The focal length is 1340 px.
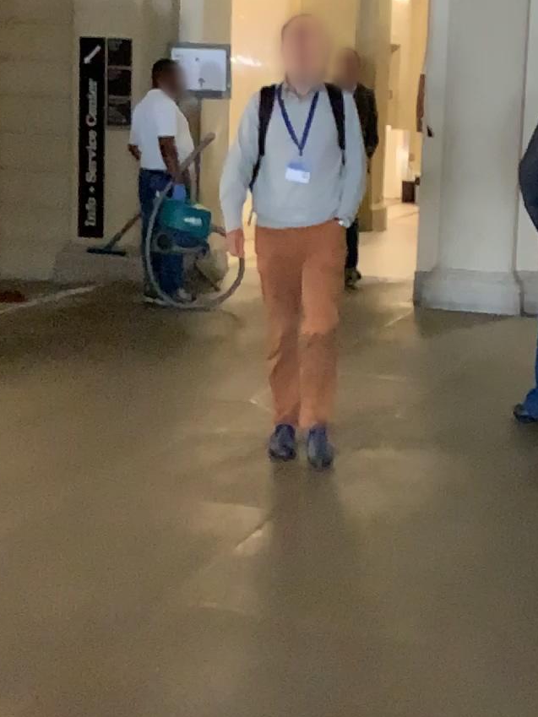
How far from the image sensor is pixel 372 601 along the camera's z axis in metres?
3.96

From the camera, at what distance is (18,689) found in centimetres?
337

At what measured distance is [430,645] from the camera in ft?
12.0

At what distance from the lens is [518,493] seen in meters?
4.96

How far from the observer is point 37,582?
4.06 m
